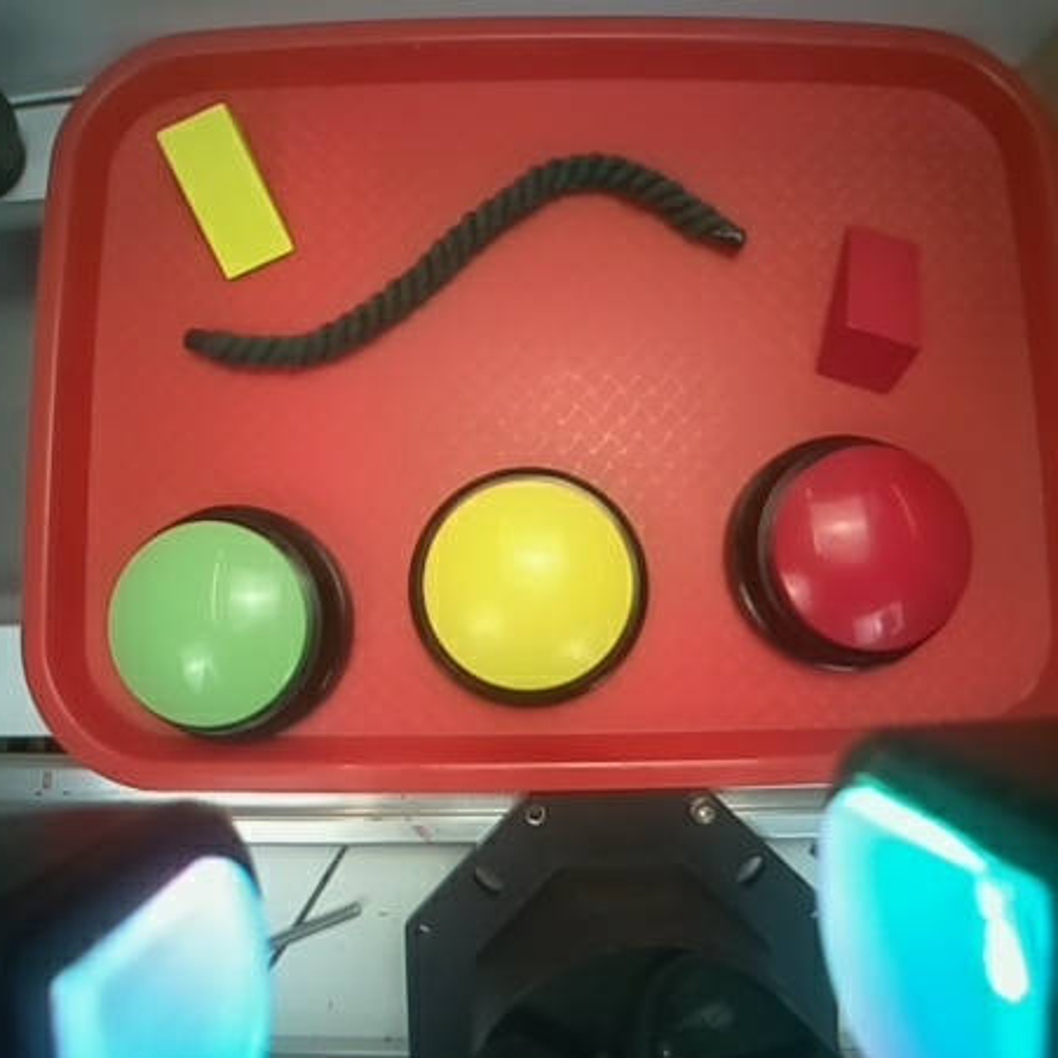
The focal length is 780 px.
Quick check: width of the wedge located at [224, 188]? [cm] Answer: 2.9cm
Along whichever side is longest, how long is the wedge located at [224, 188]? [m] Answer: 0.064m
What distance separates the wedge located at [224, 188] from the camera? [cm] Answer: 29.0cm
